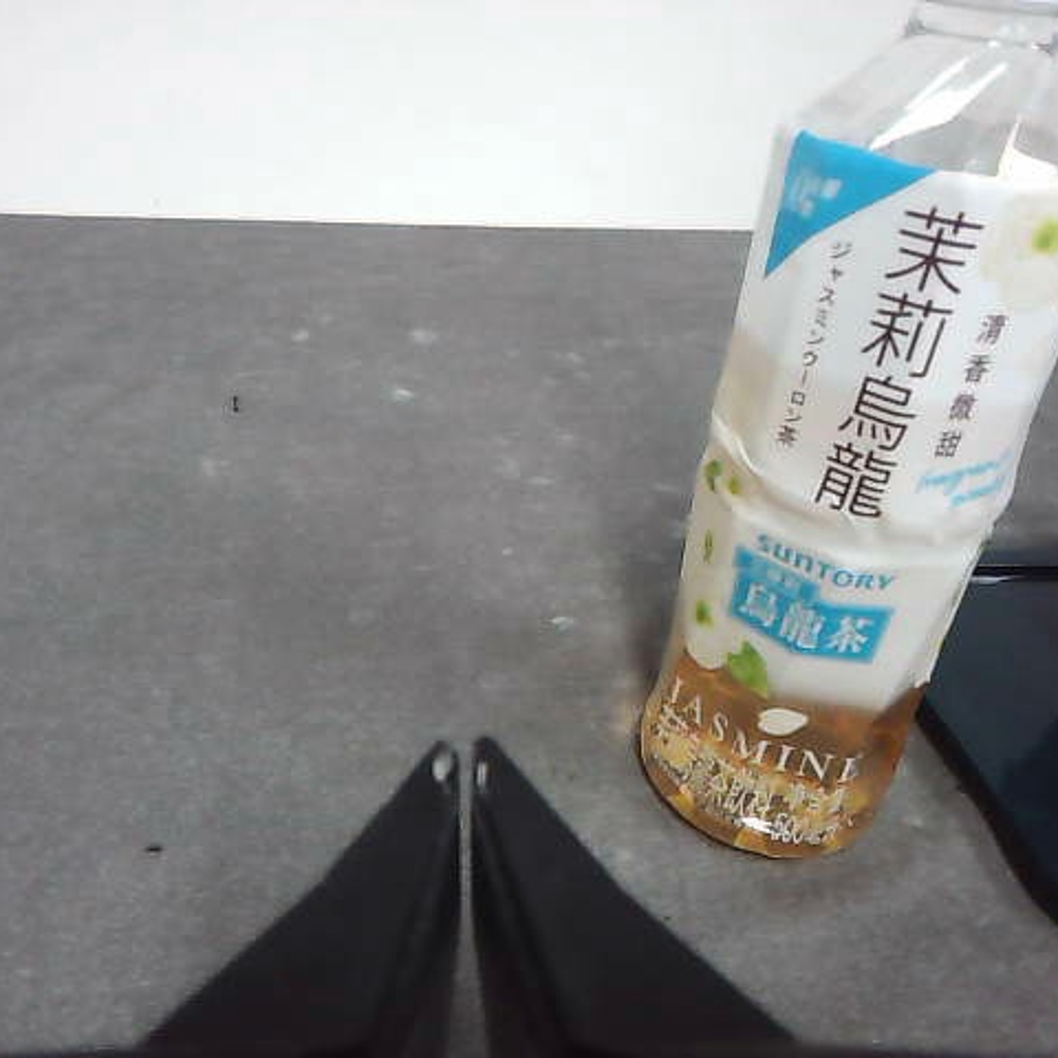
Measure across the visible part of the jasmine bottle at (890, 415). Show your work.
True size ≈ 6.2 cm
Edges: (726, 354), (1019, 464)
Size in pixels = sqrt((1019 - 726)^2 + (464 - 354)^2) = 313 px
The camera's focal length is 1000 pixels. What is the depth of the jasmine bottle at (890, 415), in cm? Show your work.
Distance from the camera = focal length * true size / size in pixels = 1000 * 6.2 / 313 = 19.8 cm
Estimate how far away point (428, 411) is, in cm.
45.8
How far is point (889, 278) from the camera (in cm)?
18.0
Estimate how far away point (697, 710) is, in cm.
25.3
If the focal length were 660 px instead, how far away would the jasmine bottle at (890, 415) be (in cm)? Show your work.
Distance from the camera = focal length * true size / size in pixels = 660 * 6.2 / 313 = 13.1 cm
